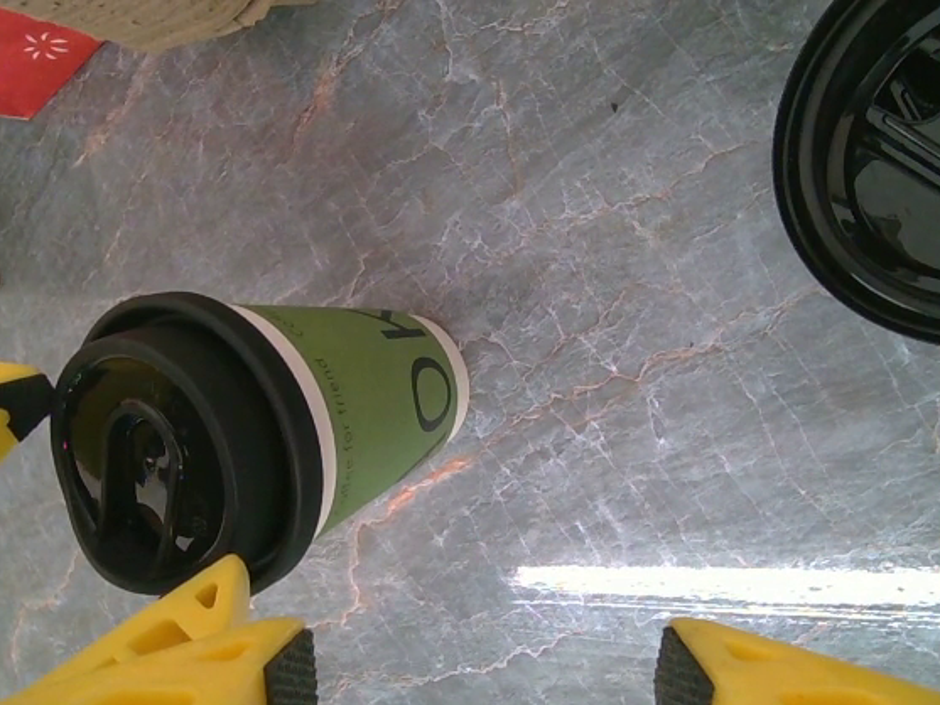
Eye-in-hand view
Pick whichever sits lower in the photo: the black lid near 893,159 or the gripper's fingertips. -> The gripper's fingertips
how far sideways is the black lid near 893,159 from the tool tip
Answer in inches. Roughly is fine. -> Right 4 in
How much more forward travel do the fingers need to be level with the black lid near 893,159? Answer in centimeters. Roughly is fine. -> 9 cm
